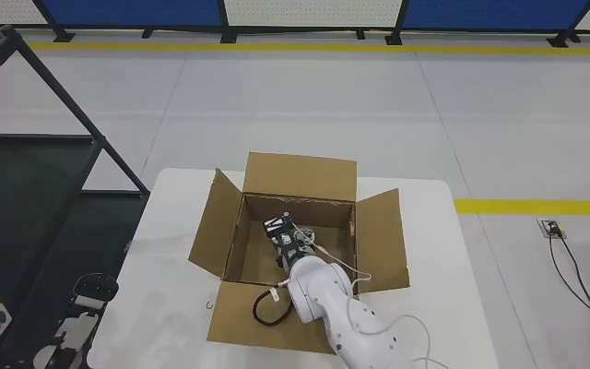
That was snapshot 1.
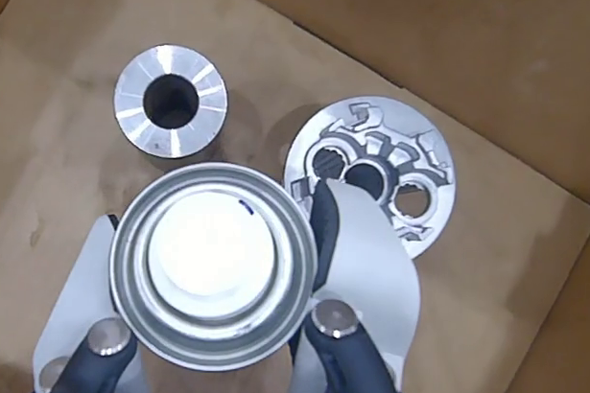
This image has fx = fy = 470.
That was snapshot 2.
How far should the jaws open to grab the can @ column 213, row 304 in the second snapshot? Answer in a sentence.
Edge to edge, the can @ column 213, row 304 in the second snapshot spans 1.5 inches.
